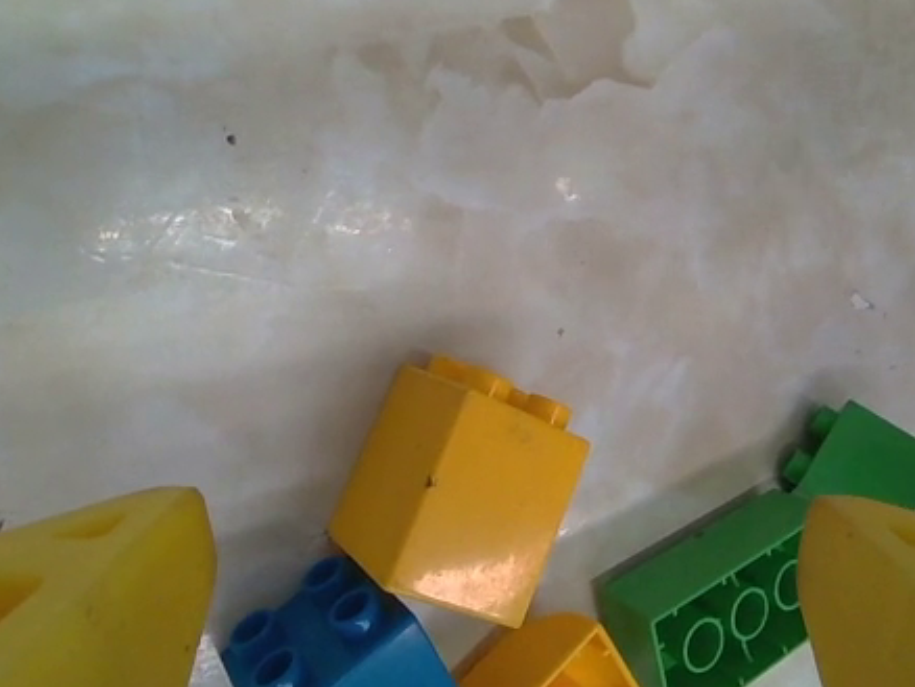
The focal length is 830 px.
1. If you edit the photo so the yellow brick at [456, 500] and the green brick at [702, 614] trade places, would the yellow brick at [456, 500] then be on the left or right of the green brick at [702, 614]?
right
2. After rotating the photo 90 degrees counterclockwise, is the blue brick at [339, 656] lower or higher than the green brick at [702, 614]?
lower
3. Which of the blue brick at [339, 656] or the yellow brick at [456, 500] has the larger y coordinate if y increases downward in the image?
the blue brick
